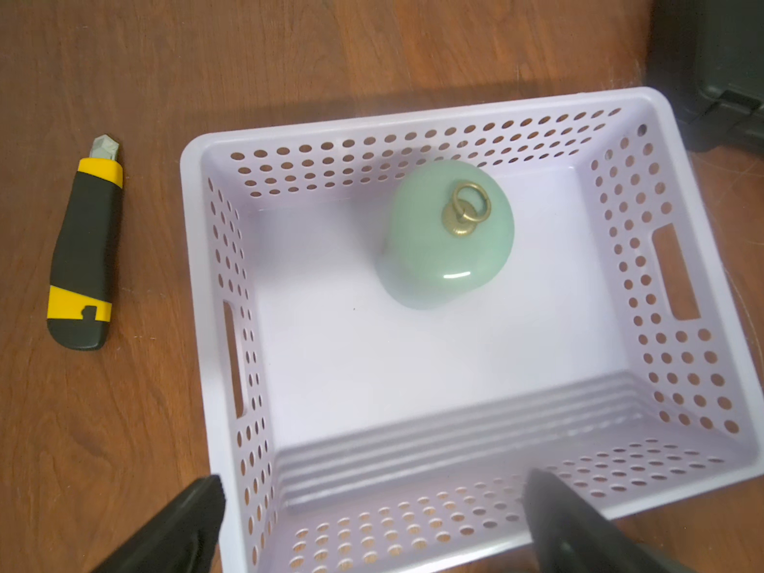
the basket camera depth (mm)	218
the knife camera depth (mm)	248
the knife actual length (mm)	161
